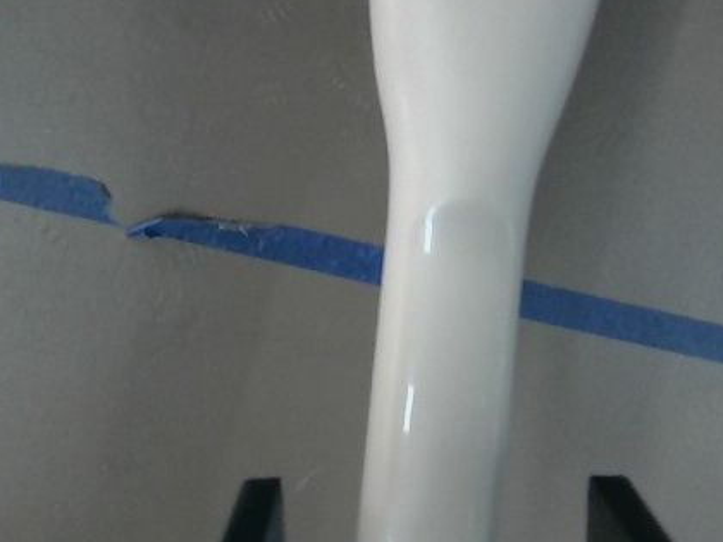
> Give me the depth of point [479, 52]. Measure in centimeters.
12.0cm
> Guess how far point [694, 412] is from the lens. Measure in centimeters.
20.7cm
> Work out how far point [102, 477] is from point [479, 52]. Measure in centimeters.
15.2cm
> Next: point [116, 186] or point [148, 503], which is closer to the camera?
point [116, 186]
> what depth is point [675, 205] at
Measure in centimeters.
18.7cm
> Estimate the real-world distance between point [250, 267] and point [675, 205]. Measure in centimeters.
10.1cm
